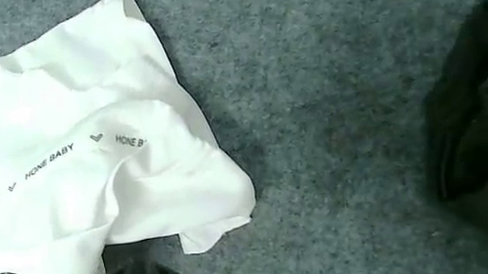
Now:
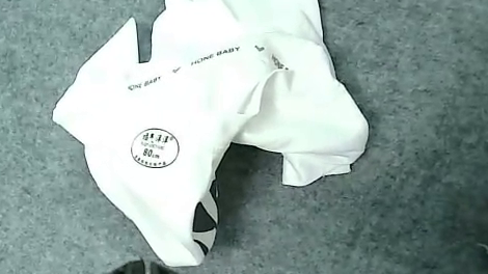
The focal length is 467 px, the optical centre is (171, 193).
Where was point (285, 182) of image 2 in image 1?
[186, 251]
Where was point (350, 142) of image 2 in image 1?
[237, 202]
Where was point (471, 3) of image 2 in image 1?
out of view
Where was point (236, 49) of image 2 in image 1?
[69, 147]
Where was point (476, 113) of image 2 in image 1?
[364, 116]
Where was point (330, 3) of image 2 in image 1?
[174, 30]
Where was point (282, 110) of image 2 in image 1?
[149, 194]
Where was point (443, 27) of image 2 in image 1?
[303, 26]
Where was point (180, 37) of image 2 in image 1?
[17, 124]
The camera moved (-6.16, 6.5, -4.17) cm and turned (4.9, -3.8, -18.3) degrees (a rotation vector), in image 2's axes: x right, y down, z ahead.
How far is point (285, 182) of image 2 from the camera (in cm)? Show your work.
Match in image 1: (186, 251)
Lens distortion: small
Without the rotation = (186, 251) rotated by (-4.9, 3.8, 18.3) degrees = (191, 298)
Parallax in y = 298 - 182 = 116 px
Pixels from centre = 298 - 193 = 105 px
Depth = (focal length * move down - pixels from centre * move ahead) / parallax = (467 * 6.5 - 105 * (-4.17)) / 116 = (3035.5 - (-437.85)) / 116 = 3473.35 / 116 = 29.9 cm
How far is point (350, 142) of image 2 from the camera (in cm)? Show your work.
Match in image 1: (237, 202)
Lens distortion: small
Without the rotation = (237, 202) rotated by (-4.9, 3.8, 18.3) degrees = (256, 267)
Parallax in y = 267 - 142 = 125 px
Pixels from centre = 267 - 193 = 74 px
Depth = (focal length * move down - pixels from centre * move ahead) / parallax = (467 * 6.5 - 74 * (-4.17)) / 125 = (3035.5 - (-308.58)) / 125 = 3344.08 / 125 = 26.8 cm
